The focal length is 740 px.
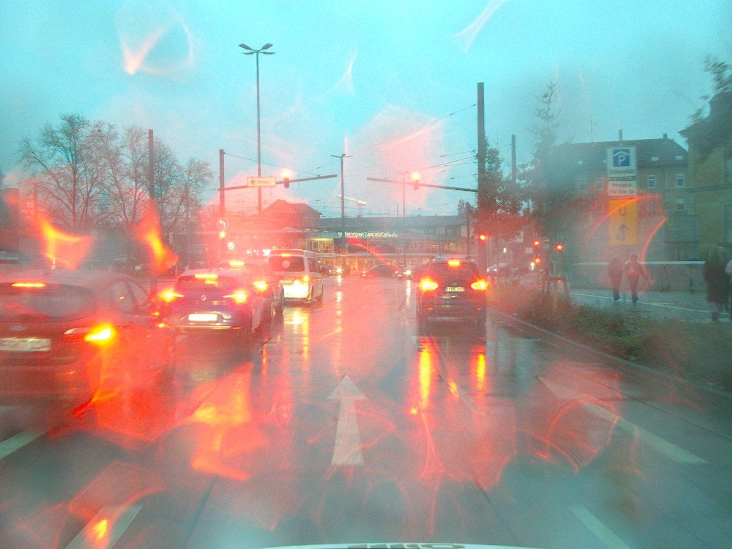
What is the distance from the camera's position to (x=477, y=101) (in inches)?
577

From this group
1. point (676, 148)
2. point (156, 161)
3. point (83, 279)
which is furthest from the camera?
point (156, 161)

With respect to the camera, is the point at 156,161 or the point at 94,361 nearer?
the point at 94,361

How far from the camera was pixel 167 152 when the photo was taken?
124 ft

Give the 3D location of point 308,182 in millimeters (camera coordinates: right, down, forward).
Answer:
(-3056, -4653, 39159)

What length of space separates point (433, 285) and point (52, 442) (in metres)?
13.8

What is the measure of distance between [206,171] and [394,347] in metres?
22.2

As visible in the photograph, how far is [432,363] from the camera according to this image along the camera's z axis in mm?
19294

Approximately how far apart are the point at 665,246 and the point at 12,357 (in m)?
11.8

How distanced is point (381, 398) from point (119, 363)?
323 centimetres

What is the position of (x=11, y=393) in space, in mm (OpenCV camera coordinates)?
(-3155, 1012, 6597)

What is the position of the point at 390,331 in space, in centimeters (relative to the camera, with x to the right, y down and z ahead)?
(64, 140, 1923)

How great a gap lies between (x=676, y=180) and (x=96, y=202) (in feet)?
36.5

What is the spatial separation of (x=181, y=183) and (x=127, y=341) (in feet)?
106

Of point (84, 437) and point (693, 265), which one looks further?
point (693, 265)

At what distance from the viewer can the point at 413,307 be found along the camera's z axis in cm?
1949

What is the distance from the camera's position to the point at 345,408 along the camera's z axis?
8231mm

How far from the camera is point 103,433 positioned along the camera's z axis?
6744 millimetres

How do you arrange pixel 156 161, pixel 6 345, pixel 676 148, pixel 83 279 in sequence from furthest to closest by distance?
pixel 156 161 > pixel 676 148 > pixel 83 279 > pixel 6 345

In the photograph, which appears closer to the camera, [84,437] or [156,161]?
[84,437]

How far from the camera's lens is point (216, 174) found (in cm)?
3850

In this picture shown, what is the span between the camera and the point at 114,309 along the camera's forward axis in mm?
7189

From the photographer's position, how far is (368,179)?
129 feet
